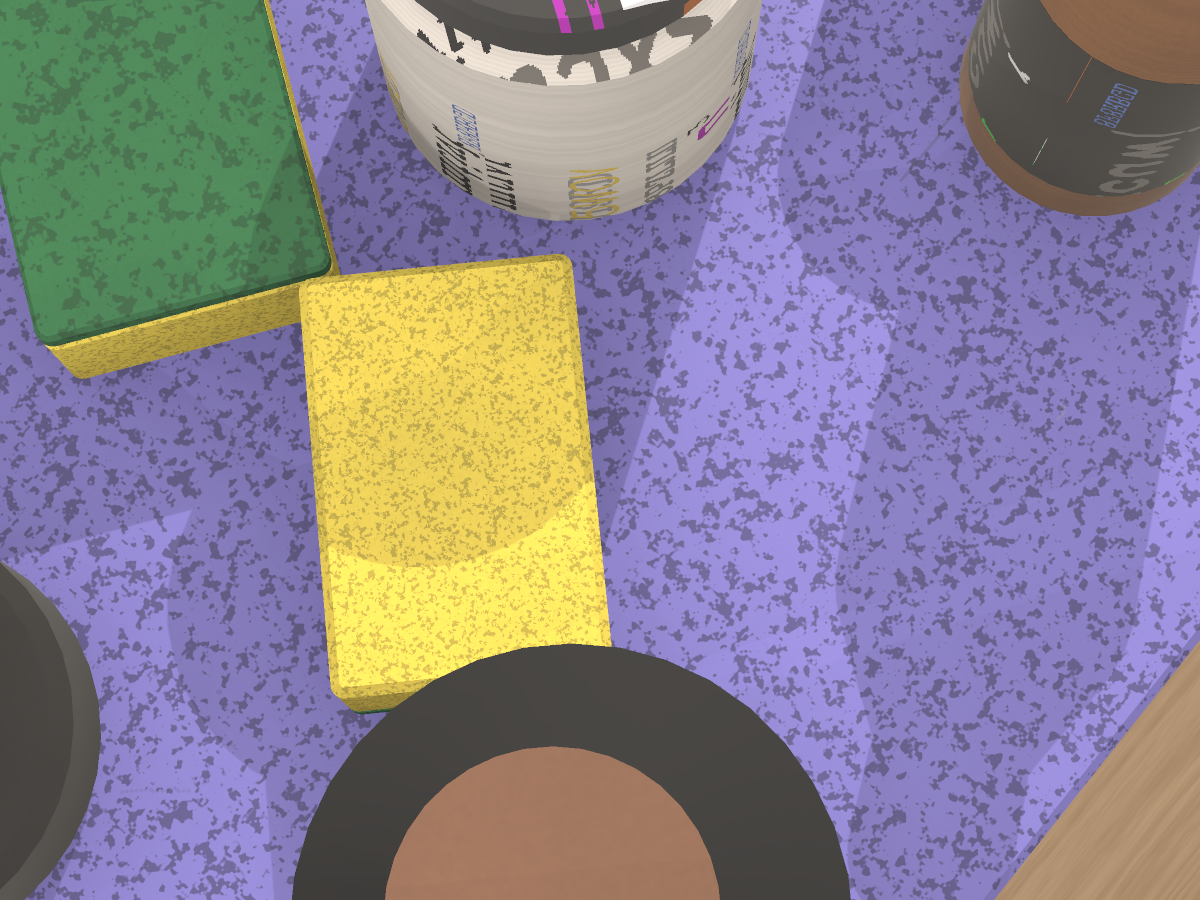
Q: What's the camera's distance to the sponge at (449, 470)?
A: 49.4 cm.
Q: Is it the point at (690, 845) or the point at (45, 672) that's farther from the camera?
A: The point at (45, 672) lies farther out.
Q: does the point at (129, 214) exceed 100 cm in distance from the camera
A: Nope.
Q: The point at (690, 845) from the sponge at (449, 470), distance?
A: 27.9 cm or so.
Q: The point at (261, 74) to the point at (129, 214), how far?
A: Just about 4.0 cm.
